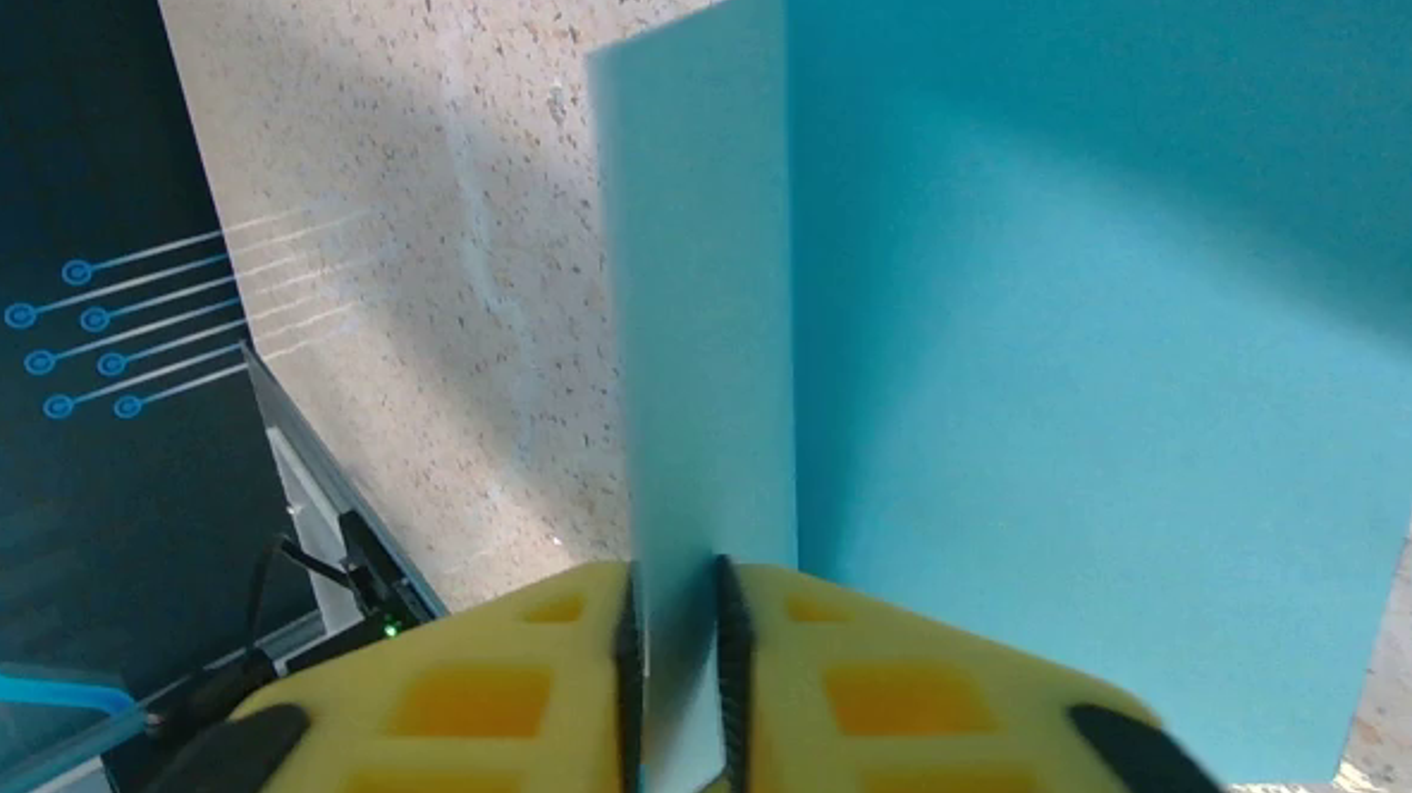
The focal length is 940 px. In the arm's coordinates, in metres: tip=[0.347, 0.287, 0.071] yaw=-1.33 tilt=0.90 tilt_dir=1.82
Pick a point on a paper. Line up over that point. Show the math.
Paper: at (1107, 158)
Where the gripper would land: (681, 605)
Offset right in the picture: about 0.004 m
Offset up in the picture: about 0.035 m
Picture right, in the arm's axes = (cos(yaw), sin(yaw)) = (cos(-1.33), sin(-1.33)) = (0.238, -0.971)
Picture up, in the arm's axes = (-sin(yaw), cos(yaw)) = (0.971, 0.238)
Move = offset right * picture right + offset up * picture up = 0.004 * (0.238, -0.971) + 0.035 * (0.971, 0.238) = (0.035, 0.004) m
Target = tip + move = (0.347, 0.287) + (0.035, 0.004) = (0.382, 0.291) m
Distance to move = sqrt(0.035^2 + 0.004^2) = 0.035 m
Lined up already (within 0.02 m)? 0.035 >= 0.02, so no
